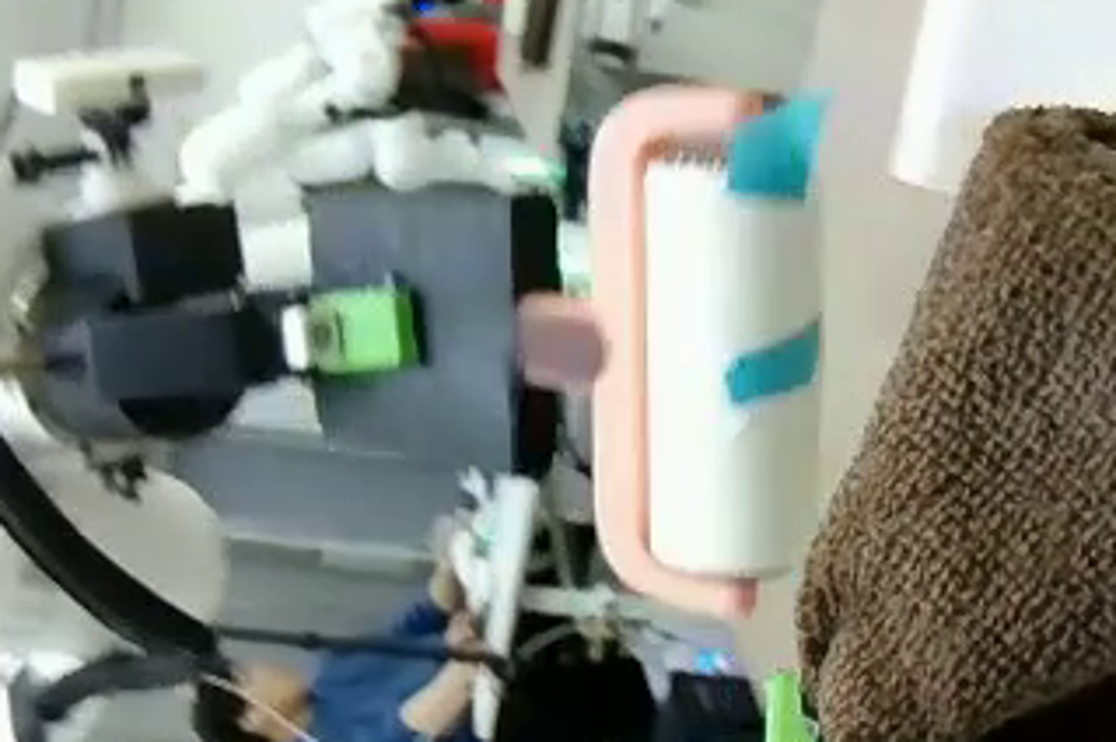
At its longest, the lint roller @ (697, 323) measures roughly 0.13 meters.
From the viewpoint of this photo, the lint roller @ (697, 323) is 0.30 meters away.
